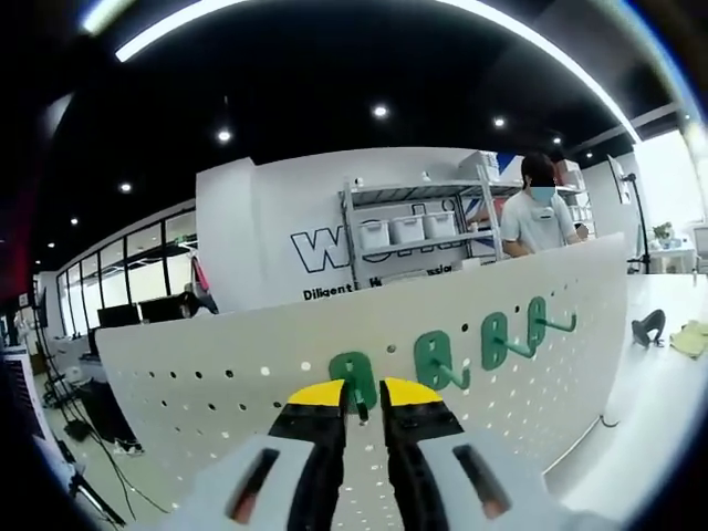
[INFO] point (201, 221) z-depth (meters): 2.11
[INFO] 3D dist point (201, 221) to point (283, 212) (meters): 0.96
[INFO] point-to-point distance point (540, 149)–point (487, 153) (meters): 2.06
